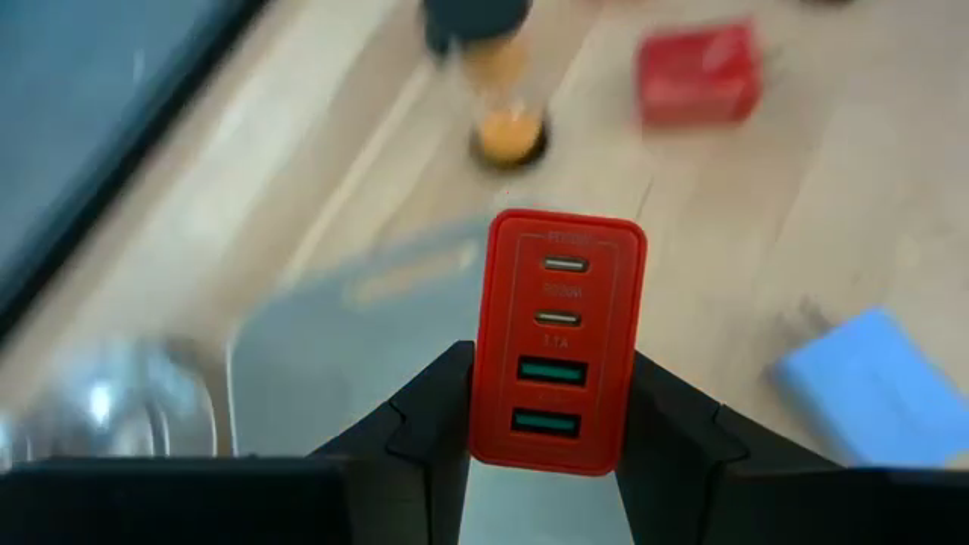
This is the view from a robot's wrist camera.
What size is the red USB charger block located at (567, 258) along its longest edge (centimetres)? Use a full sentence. The maximum extent of the red USB charger block located at (567, 258) is roughly 4.5 cm.
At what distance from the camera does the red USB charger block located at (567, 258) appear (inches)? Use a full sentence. From the viewpoint of this photo, the red USB charger block located at (567, 258) is 3.3 in away.
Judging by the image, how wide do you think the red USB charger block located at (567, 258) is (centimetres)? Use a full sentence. The physical width of the red USB charger block located at (567, 258) comes out to 2.7 cm.
